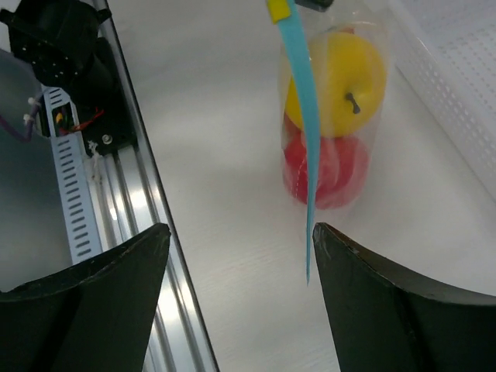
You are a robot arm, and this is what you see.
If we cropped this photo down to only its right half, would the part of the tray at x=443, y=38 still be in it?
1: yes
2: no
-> 1
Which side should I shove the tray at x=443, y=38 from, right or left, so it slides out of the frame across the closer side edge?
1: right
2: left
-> 2
